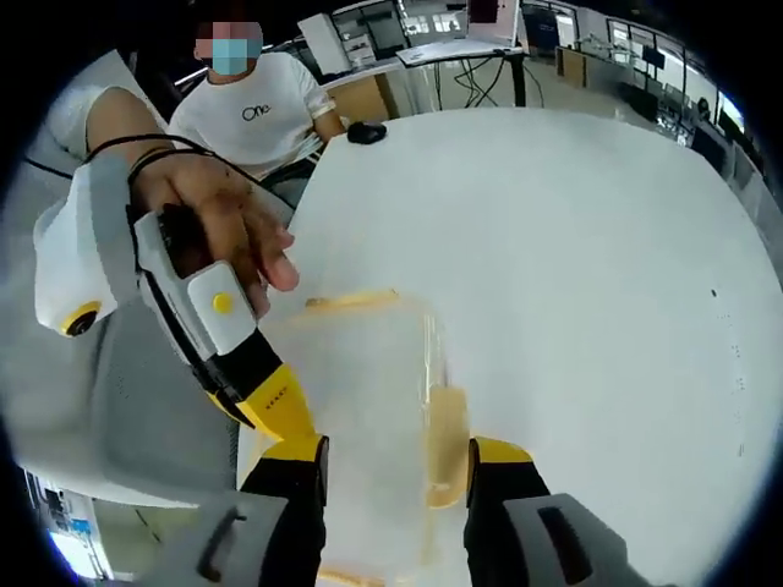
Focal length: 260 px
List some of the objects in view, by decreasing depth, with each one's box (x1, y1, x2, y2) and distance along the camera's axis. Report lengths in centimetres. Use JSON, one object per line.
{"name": "wooden cabinet", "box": [328, 77, 390, 122], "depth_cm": 118.8}
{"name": "black computer mouse", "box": [347, 122, 388, 144], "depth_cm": 41.0}
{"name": "beige plastic strip", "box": [306, 290, 400, 311], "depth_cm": 24.1}
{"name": "clear plastic box", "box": [263, 291, 469, 586], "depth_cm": 21.3}

